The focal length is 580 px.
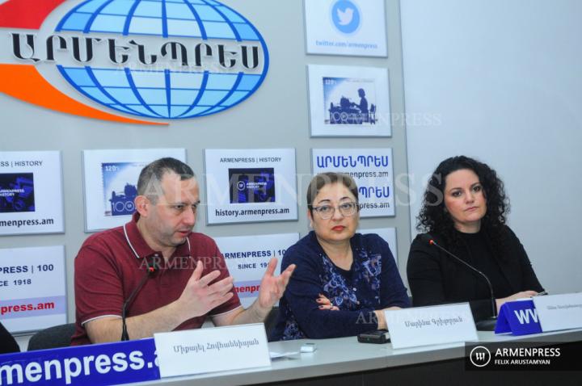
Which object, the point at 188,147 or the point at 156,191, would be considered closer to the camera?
the point at 156,191

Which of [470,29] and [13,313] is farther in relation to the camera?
[470,29]

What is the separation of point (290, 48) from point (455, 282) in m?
1.50

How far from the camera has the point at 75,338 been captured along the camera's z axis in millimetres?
1995

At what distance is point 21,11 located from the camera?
2.65m

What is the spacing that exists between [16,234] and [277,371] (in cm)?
171

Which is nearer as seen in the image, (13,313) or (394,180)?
(13,313)

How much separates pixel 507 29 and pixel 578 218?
126cm

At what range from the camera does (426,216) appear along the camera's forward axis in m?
2.64

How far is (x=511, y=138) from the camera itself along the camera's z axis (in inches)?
139

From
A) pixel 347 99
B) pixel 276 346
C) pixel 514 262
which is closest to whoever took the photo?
pixel 276 346

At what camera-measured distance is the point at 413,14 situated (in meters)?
3.36

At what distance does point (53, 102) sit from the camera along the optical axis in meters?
2.70

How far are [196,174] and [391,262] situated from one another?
110cm

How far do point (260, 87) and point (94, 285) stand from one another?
58.9 inches

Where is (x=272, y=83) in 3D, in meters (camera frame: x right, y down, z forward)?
(-0.10, -0.57, 3.07)

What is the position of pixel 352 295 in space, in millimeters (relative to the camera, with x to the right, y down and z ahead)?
(231, 382, 2186)

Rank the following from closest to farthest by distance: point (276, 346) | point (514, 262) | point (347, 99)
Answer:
point (276, 346)
point (514, 262)
point (347, 99)

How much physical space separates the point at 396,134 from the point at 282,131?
669mm

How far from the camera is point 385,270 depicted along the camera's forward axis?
7.59ft

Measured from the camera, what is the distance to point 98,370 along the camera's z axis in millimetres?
1343

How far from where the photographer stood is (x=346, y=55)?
3217 mm

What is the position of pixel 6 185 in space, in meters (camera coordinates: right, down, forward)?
(-1.26, -0.03, 2.60)
